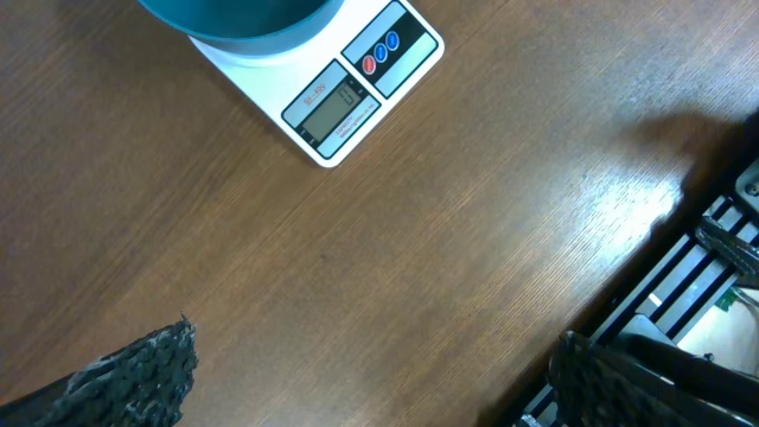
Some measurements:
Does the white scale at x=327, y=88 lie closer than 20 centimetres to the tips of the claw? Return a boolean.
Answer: False
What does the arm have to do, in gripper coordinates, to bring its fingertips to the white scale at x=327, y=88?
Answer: Left by 4.4 centimetres / up by 2.4 centimetres / forward by 26.8 centimetres
